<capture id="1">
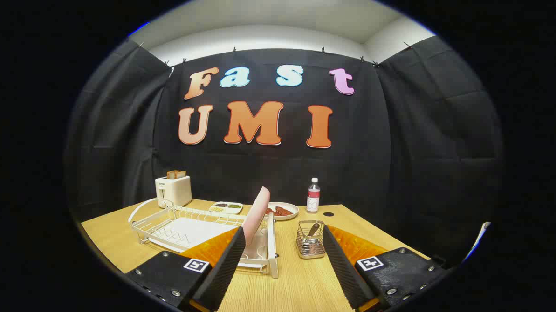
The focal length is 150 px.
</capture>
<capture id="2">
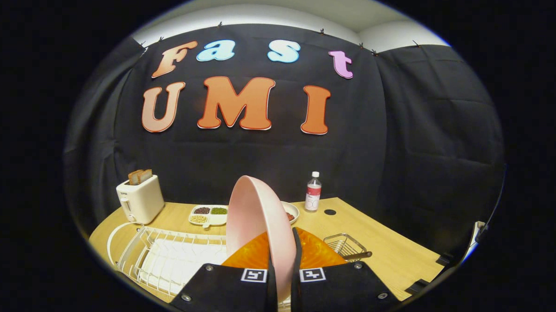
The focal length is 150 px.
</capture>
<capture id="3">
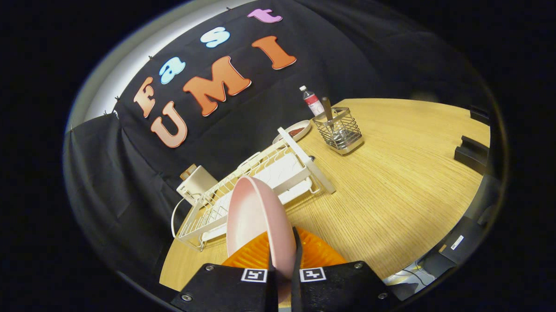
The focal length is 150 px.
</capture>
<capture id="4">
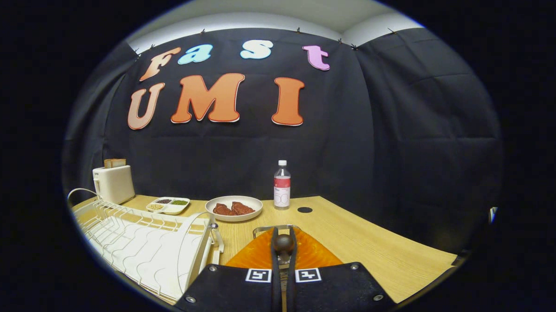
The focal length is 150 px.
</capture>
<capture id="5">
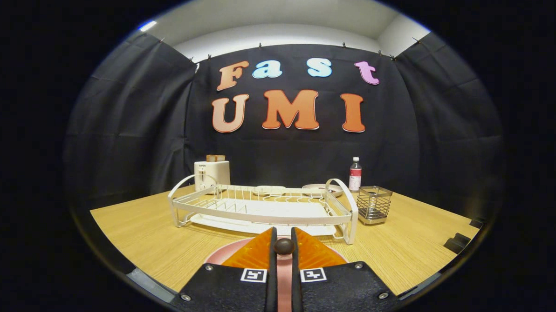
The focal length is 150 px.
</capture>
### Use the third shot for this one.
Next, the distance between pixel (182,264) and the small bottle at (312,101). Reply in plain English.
Approximately 87.7 centimeters.

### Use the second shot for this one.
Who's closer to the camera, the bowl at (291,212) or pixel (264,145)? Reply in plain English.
It's the bowl at (291,212).

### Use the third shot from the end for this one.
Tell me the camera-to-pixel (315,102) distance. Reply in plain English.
Approximately 60.1 centimeters.

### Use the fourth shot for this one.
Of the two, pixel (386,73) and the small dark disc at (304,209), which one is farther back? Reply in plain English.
That would be pixel (386,73).

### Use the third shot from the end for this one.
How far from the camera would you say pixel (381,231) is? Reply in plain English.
That's 12.8 centimeters.

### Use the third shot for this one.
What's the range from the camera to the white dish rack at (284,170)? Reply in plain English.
I'd say 42.3 centimeters.

